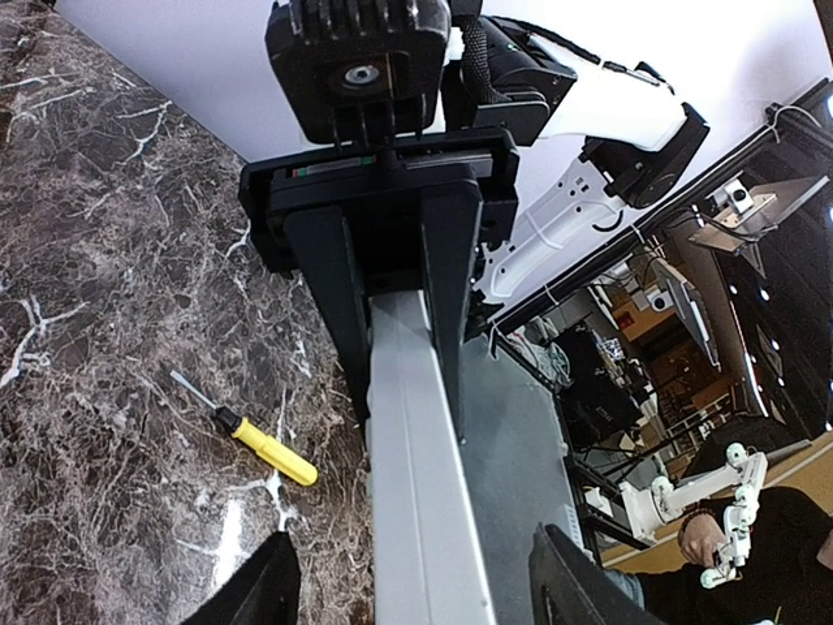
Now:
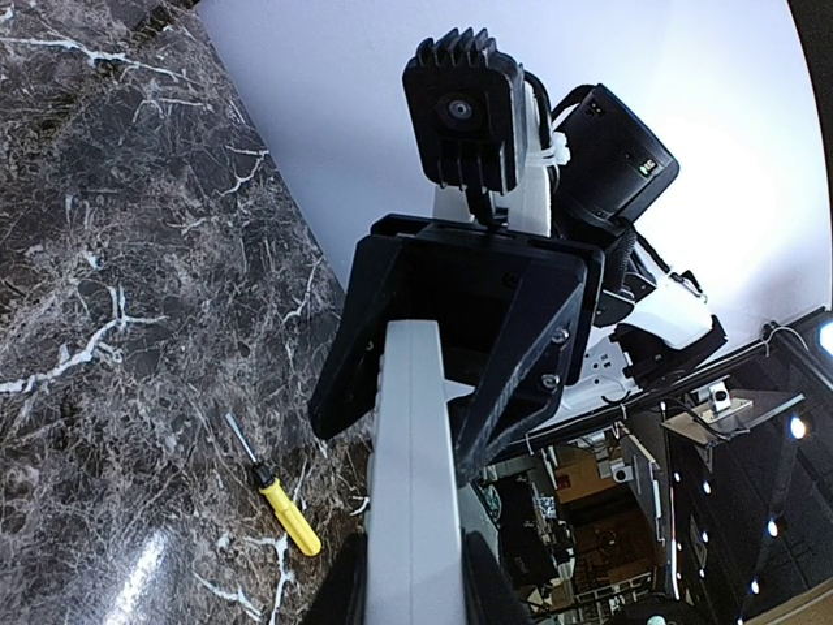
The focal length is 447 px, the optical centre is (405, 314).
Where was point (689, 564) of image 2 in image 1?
[767, 375]
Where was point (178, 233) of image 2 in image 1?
[82, 219]
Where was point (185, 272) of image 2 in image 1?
[98, 253]
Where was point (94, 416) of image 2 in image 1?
[35, 423]
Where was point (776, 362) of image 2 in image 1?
[790, 147]
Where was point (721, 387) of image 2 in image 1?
[738, 185]
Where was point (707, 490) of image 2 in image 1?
[765, 296]
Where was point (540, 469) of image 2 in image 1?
[597, 313]
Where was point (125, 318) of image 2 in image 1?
[44, 321]
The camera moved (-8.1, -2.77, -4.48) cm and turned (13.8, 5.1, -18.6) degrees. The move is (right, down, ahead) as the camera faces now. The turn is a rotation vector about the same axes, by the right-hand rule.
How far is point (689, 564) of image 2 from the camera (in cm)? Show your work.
Same point in image 1: (767, 375)
Lens distortion: too large to triangulate
Depth ≈ 428.5 cm
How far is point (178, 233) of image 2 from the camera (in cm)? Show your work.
Same point in image 1: (82, 219)
Lens distortion: too large to triangulate
Depth ≈ 35.3 cm
